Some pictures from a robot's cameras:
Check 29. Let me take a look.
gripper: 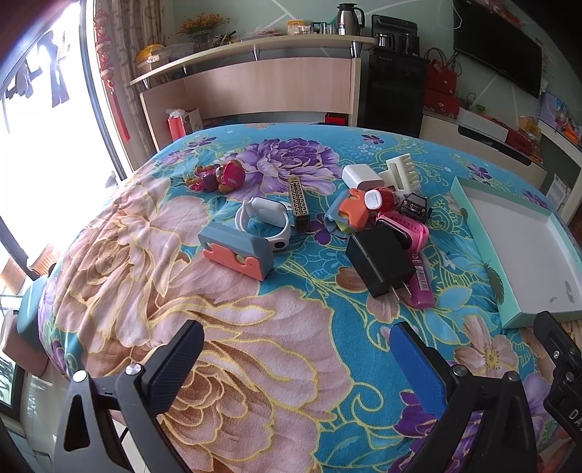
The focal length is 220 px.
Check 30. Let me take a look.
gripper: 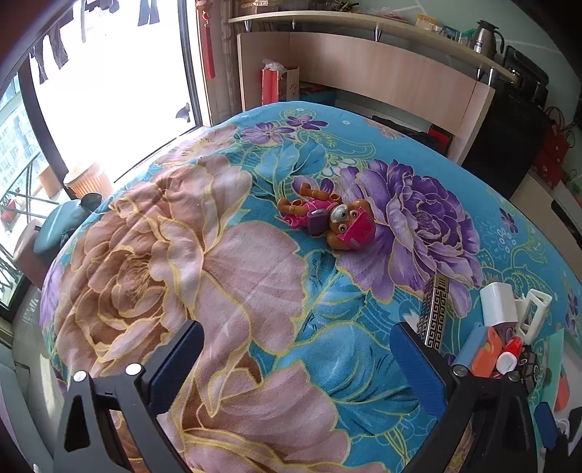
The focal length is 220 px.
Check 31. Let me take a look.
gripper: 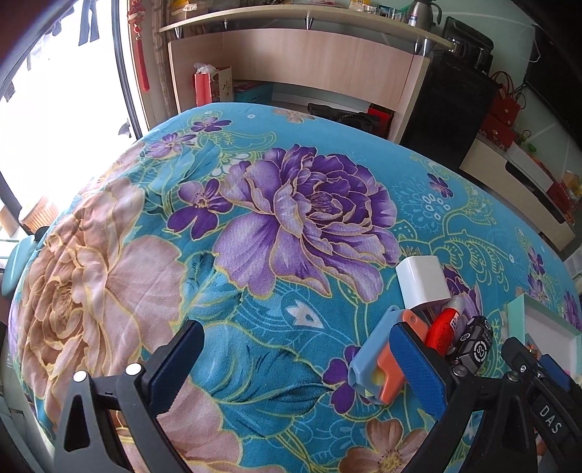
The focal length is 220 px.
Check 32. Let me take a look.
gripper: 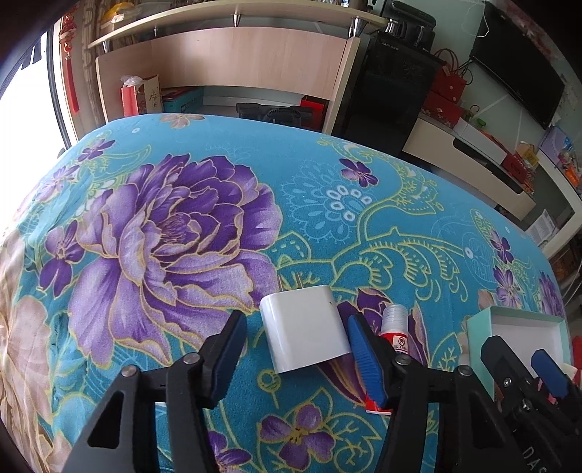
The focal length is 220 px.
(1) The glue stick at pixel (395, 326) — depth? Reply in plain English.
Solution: The range from the camera to the glue stick at pixel (395, 326) is 13.1 cm.
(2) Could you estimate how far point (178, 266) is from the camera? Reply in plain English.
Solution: From the lens, point (178, 266) is about 14.0 cm away.
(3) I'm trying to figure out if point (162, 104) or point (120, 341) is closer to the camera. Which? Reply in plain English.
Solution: Comparing point (162, 104) and point (120, 341), the smaller distance from the camera belongs to point (120, 341).
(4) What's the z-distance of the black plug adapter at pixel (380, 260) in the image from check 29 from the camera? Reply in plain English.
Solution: Along the camera's viewing axis, the black plug adapter at pixel (380, 260) in the image from check 29 is 16.8 cm out.
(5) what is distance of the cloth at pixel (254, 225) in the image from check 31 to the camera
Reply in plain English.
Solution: The estimated depth of the cloth at pixel (254, 225) in the image from check 31 from the camera is 20.1 cm.
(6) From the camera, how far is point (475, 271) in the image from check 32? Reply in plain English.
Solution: By my estimate, point (475, 271) in the image from check 32 is 18.9 cm from the camera.
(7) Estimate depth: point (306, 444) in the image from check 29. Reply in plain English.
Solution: Relative to the camera, point (306, 444) in the image from check 29 sits at a depth of 10.6 cm.
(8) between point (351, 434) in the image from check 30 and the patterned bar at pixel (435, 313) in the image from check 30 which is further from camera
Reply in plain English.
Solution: Of point (351, 434) in the image from check 30 and the patterned bar at pixel (435, 313) in the image from check 30, the one with the larger depth is the patterned bar at pixel (435, 313) in the image from check 30.
